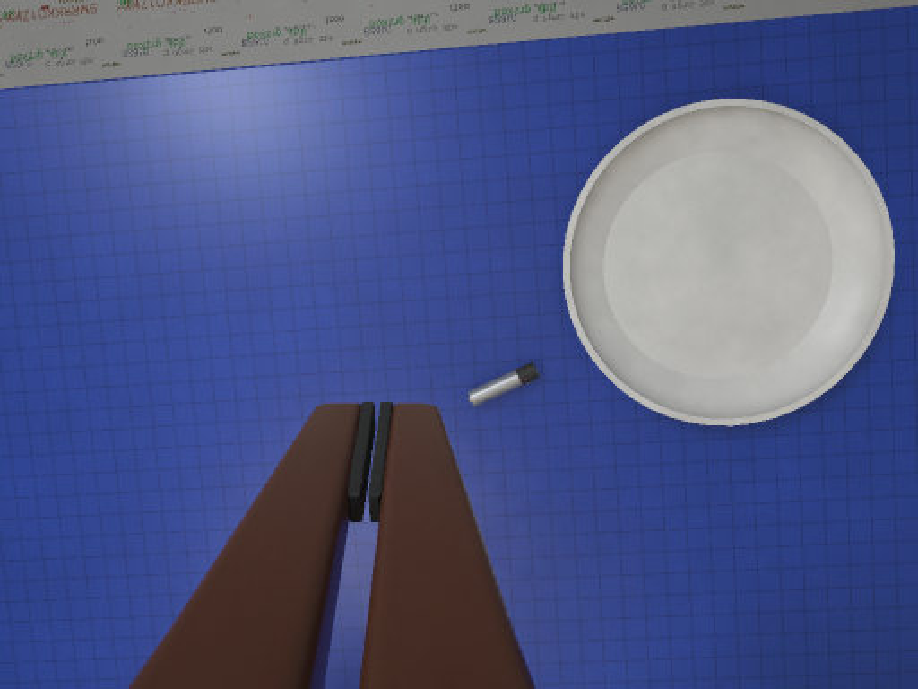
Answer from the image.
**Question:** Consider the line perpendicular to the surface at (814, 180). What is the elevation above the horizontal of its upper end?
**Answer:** 65 degrees

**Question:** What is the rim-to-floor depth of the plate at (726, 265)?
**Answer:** 1.7cm

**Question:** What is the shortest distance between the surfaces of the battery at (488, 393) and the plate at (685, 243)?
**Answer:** 3.2cm

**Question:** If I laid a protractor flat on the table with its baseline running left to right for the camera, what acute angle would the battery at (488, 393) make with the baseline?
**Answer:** 25 degrees

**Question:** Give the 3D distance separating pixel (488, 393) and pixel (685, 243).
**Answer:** 14.9cm

